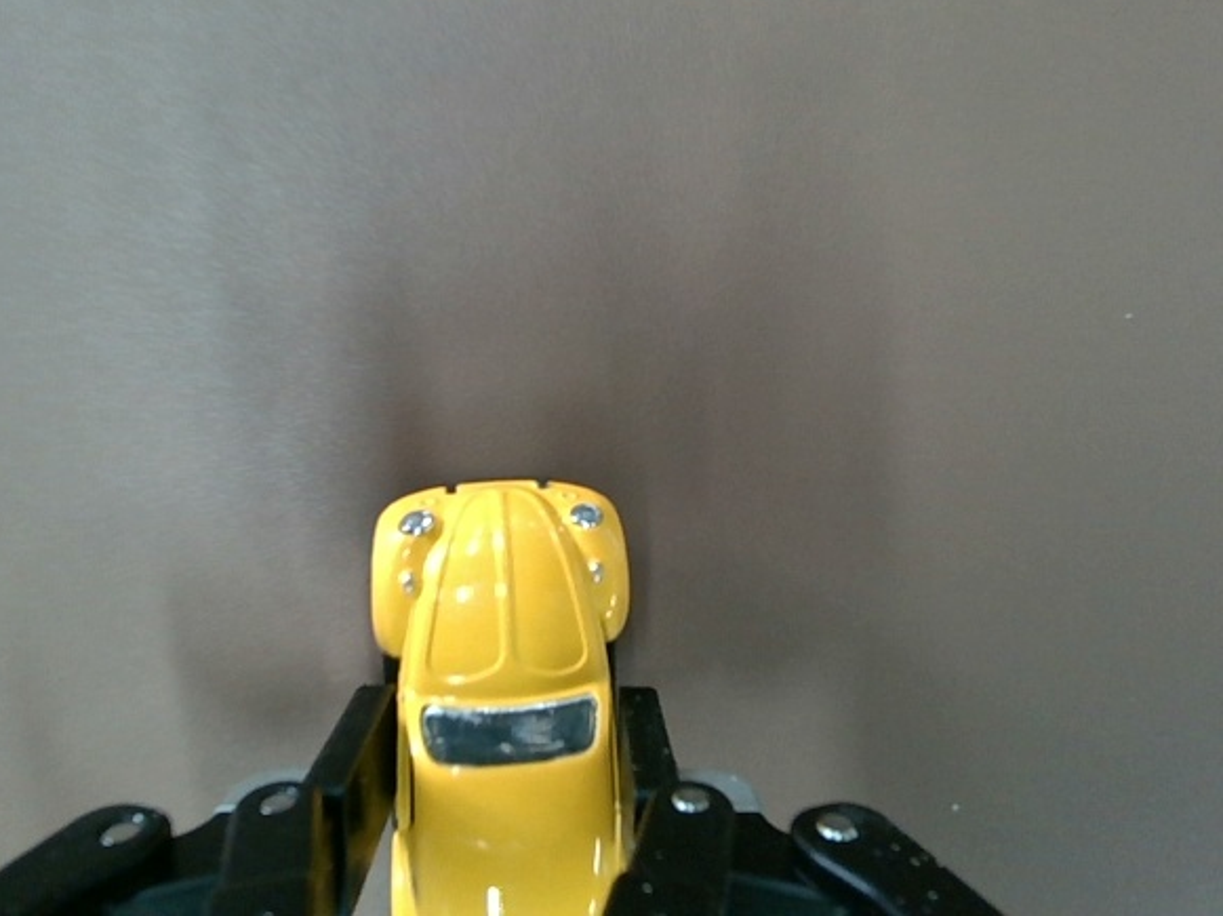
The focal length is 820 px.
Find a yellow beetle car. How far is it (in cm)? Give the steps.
Position in the image: (499, 578)
Endpoints: (399, 699), (612, 697)
Size in pixels = √((612 − 399)² + (699 − 697)²) = 213 px
Real size ≈ 3.7 cm
Distance = focal length × real size / size in pixels = 820 × 3.7 / 213 = 14.2 cm
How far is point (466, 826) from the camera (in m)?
0.136
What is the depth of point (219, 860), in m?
0.109
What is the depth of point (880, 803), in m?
0.188
